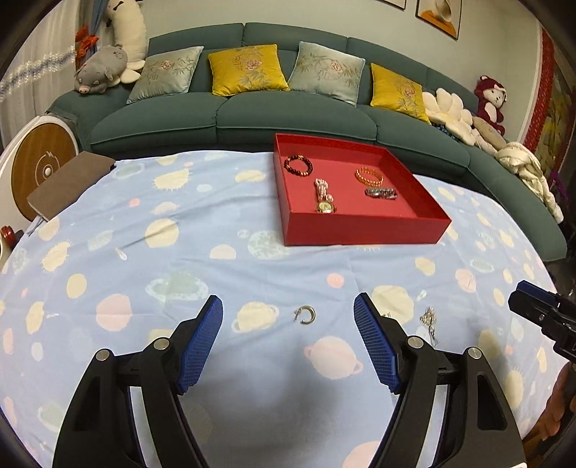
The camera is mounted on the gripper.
So how far away from us is the red tray at pixel (359, 227) in this picture?
A) 245 mm B) 136 mm C) 76 mm D) 42 mm
Answer: A) 245 mm
In the actual world, the green sofa at pixel (252, 108) is how far from the red tray at pixel (359, 227)?
A) 1221 mm B) 1861 mm C) 2838 mm D) 801 mm
Answer: D) 801 mm
For this image, determine the depth of the point at (458, 265).
A) 187 mm B) 265 mm C) 132 mm
Answer: B) 265 mm
In this picture, how far from the camera is the green sofa at pixel (252, 108)?
A) 795 mm B) 1474 mm
Answer: A) 795 mm
depth from camera for the point at (181, 241)
A) 1473 mm B) 805 mm C) 440 mm D) 241 mm
Answer: D) 241 mm
the depth at the point at (332, 291)?
A) 219 mm B) 126 mm
Answer: A) 219 mm
Can you tell me whether the point at (296, 130) or the point at (403, 249) is closer to the camera?
A) the point at (296, 130) B) the point at (403, 249)
Answer: B) the point at (403, 249)
Find the distance between the point at (383, 83) and the camera.
A) 1037 mm B) 736 mm
Answer: A) 1037 mm
